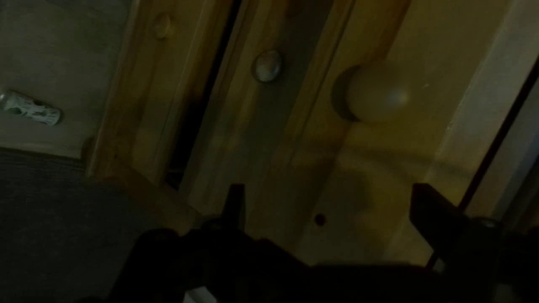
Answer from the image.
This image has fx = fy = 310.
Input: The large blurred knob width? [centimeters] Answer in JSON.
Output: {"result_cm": 4.4}
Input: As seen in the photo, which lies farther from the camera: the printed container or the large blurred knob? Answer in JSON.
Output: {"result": "printed container"}
